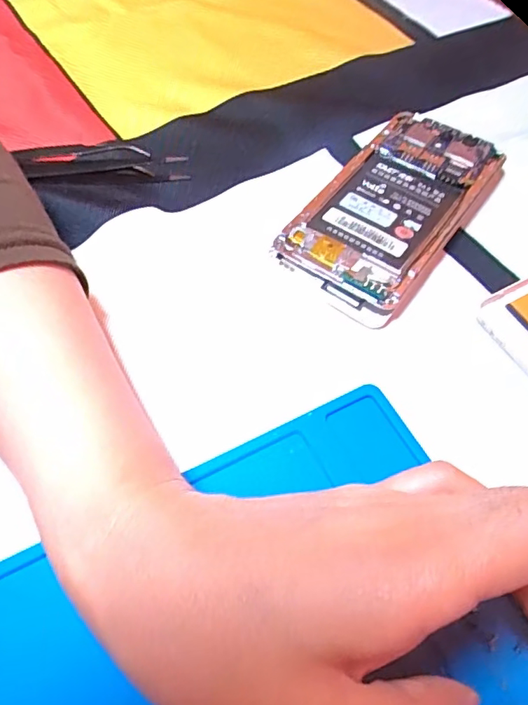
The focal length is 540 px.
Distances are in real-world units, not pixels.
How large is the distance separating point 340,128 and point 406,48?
11.3 centimetres

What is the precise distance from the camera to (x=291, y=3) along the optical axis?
41.3cm

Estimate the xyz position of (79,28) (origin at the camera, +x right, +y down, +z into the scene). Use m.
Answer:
(-0.131, -0.229, 0.380)

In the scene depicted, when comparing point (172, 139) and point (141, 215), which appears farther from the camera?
point (172, 139)

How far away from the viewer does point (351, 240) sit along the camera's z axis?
0.274 metres

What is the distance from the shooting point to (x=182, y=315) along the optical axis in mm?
363

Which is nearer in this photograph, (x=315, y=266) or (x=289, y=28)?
(x=315, y=266)

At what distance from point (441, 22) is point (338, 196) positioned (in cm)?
30.3

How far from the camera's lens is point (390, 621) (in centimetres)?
11.8

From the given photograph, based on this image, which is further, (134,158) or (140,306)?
(140,306)

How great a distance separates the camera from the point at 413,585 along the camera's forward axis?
121 mm

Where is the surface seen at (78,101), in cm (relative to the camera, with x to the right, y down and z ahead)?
(-11.4, -15.4, 33.1)

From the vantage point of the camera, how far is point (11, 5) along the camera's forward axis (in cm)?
38.9

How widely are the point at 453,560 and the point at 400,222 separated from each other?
198 mm

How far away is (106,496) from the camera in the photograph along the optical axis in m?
0.157

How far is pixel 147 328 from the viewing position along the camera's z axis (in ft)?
1.176

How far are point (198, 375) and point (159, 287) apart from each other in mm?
84

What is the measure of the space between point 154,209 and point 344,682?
0.229m

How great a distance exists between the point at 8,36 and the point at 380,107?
25.8cm

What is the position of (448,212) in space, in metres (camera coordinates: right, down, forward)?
(0.097, -0.074, 0.283)

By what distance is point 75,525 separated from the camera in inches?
6.02

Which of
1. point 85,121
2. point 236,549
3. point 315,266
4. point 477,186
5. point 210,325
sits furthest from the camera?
point 210,325

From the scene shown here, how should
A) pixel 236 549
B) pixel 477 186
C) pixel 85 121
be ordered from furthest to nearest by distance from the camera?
pixel 85 121
pixel 477 186
pixel 236 549
